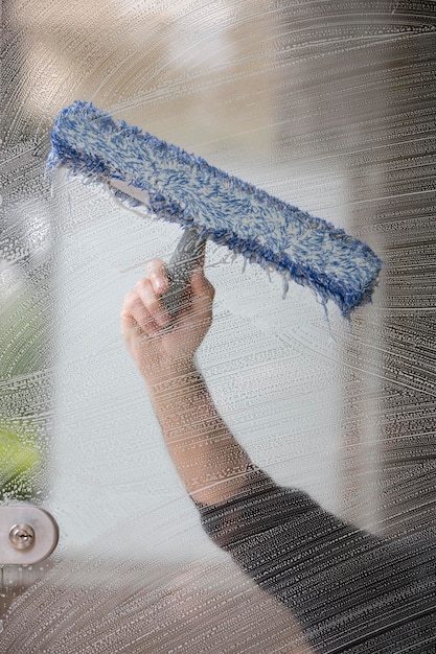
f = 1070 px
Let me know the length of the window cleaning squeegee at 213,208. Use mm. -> Approx. 350 mm
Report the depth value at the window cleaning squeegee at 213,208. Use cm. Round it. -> Approx. 104 cm
